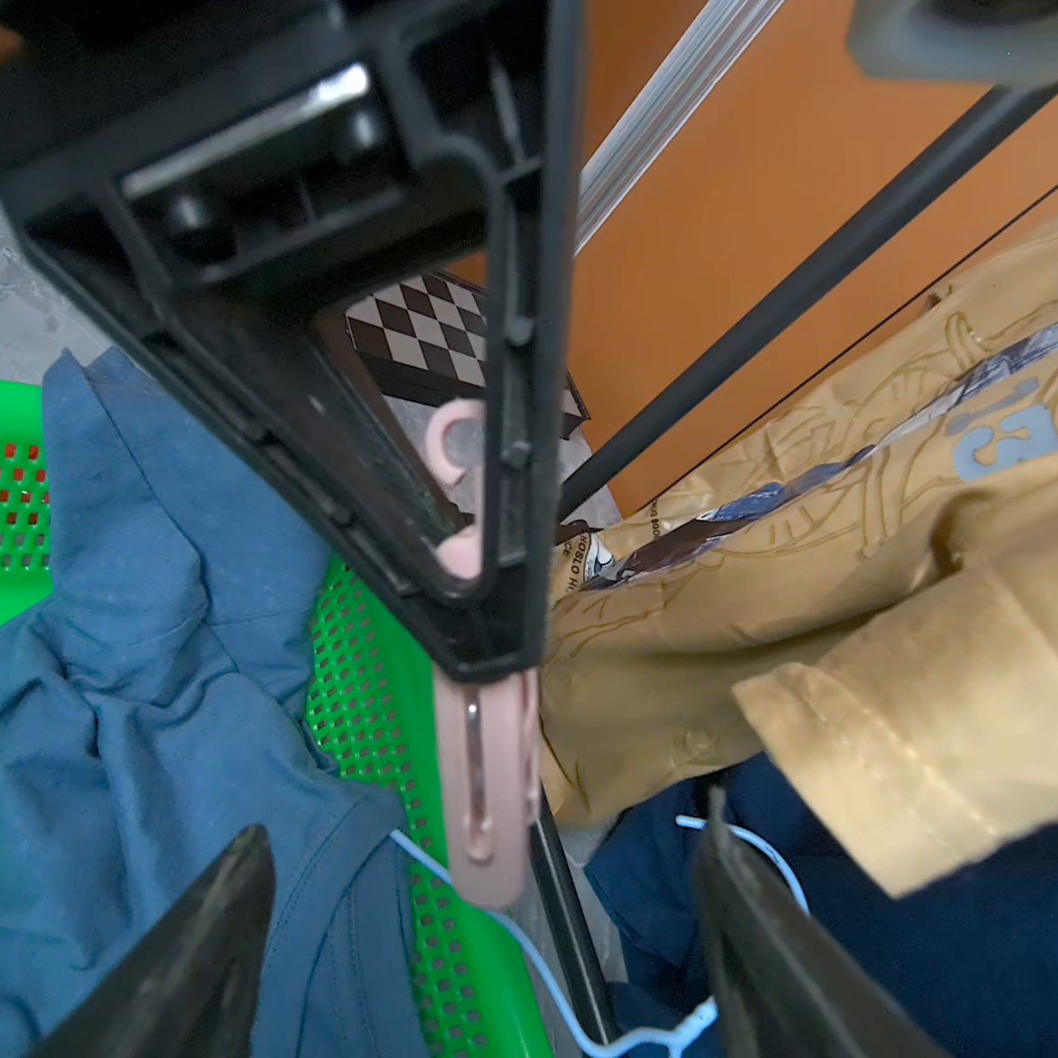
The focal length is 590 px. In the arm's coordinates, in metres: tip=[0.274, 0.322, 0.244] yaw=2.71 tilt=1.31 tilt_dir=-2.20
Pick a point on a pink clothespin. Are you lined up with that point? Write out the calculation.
Pink clothespin: at (482, 714)
Where the gripper would land if it went straight down: (489, 854)
Error right in the image ~ -0.011 m
Error up in the image ~ 0.014 m
Image right, in the arm's axes = (cos(yaw), sin(yaw)) = (cos(2.71), sin(2.71)) = (-0.908, 0.418)
Image up, in the arm's axes = (-sin(yaw), cos(yaw)) = (-0.418, -0.908)
Move = error right * image right + error up * image up = -0.011 * (-0.908, 0.418) + 0.014 * (-0.418, -0.908) = (0.004, -0.017) m
Goal = tip + move = (0.274, 0.322) + (0.004, -0.017) = (0.278, 0.305) m
Distance to move = sqrt(0.004**2 + (-0.017)**2) = 0.017 m
Lined up (within 0.02 m)? 0.017 < 0.02, so yes
